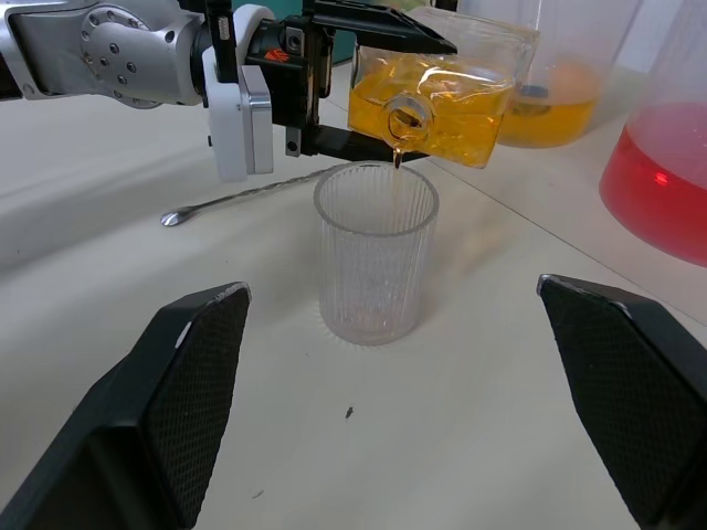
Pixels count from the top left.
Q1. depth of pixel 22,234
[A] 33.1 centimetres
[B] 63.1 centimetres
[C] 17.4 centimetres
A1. [A] 33.1 centimetres

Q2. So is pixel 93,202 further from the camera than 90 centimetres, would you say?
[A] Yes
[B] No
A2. [B] No

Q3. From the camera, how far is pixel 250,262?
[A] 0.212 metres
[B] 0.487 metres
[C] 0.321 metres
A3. [C] 0.321 metres

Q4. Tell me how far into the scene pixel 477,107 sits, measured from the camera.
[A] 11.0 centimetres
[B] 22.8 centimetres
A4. [B] 22.8 centimetres

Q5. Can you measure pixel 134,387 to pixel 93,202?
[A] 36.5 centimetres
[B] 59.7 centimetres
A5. [A] 36.5 centimetres

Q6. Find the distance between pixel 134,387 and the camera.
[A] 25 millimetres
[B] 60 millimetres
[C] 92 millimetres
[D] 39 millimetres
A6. [B] 60 millimetres

